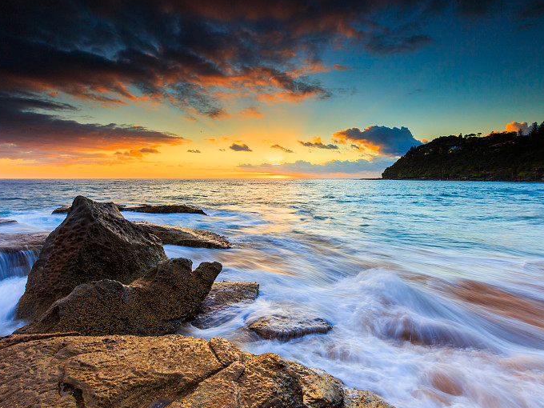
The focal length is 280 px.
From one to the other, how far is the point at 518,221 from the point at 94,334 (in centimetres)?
1834

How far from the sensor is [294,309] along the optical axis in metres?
4.07

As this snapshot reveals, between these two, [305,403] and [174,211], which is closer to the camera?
[305,403]

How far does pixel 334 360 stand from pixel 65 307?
2.77 m

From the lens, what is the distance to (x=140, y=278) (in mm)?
3352

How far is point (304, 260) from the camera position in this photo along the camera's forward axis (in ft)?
24.2

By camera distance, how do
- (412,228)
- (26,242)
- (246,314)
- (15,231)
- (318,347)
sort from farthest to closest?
(412,228)
(15,231)
(26,242)
(246,314)
(318,347)

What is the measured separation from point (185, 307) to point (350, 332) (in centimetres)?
214

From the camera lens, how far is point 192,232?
26.4 feet

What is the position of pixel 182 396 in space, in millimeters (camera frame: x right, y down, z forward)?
(-513, 1101, 1534)

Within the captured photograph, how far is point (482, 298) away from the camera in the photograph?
5.17 meters

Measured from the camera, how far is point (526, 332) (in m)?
4.10

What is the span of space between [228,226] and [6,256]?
770 cm

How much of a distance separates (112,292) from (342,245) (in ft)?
24.8

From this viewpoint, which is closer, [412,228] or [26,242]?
[26,242]

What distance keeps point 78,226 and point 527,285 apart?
828 cm

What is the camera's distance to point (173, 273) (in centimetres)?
323

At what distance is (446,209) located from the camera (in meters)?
20.1

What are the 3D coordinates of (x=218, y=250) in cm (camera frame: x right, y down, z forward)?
(-144, 124, 724)

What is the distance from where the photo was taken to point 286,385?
174 cm

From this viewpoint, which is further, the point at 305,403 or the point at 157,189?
the point at 157,189

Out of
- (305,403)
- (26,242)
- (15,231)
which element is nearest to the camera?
(305,403)

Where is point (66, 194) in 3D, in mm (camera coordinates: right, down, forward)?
(-25364, -1187, 32530)
